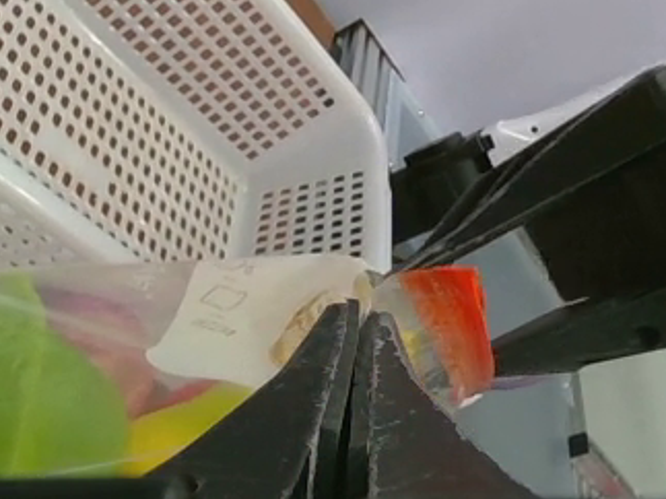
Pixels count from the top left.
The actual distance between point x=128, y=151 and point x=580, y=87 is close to 637 mm.
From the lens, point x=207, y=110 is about 568 mm away.
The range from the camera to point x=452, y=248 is 266 mm.
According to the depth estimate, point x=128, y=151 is 511 mm from the camera.
